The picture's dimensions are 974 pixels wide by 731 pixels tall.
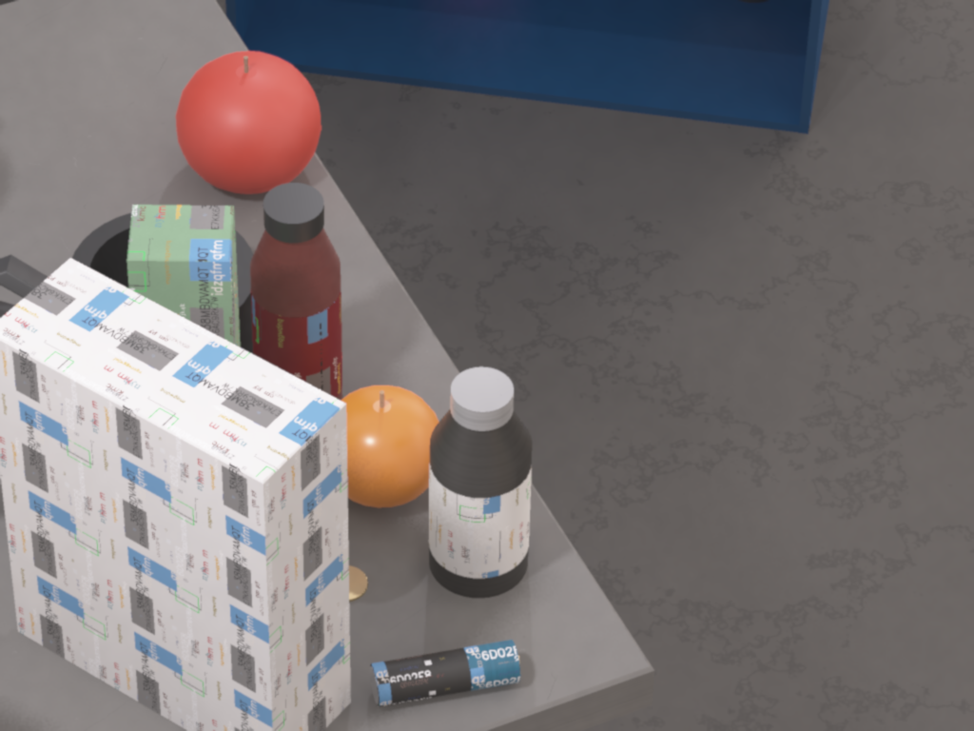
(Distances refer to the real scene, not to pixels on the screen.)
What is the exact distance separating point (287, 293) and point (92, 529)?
0.189m

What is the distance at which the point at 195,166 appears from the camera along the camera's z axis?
6.618ft

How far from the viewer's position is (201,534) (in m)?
1.664

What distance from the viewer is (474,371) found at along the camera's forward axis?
1.778m

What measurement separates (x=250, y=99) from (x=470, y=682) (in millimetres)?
381

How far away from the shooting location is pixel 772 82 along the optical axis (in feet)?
10.958

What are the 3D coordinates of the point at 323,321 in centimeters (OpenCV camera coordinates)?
(-8.2, -2.2, 186.6)

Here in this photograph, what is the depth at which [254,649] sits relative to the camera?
169.5 centimetres

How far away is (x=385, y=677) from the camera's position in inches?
69.91

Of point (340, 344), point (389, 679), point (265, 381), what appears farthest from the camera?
point (340, 344)

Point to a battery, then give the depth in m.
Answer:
[445, 673], 1.780 m

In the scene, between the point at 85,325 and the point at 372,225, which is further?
the point at 372,225

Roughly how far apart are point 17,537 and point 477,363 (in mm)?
1351

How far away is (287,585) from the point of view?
1.674m

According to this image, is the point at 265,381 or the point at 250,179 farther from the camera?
the point at 250,179

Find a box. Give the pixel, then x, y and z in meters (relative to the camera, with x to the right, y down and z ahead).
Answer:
(174, 510), at (-0.140, 0.065, 1.665)

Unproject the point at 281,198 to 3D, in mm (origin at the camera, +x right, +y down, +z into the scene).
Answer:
(-102, -82, 1835)

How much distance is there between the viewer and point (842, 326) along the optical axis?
313.2cm

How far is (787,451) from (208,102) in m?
1.124
